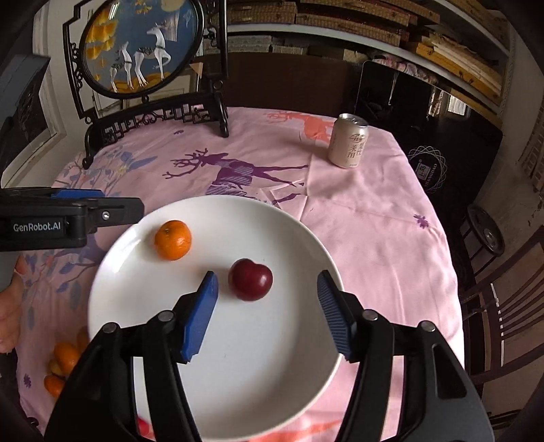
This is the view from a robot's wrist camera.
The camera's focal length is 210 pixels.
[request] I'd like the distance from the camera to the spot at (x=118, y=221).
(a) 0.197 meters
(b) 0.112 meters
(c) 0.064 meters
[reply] b
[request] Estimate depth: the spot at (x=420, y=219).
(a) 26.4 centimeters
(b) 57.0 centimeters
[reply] a
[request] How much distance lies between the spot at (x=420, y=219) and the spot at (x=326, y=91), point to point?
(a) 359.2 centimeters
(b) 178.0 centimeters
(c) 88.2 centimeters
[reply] c
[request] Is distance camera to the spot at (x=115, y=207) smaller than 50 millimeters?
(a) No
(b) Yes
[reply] a
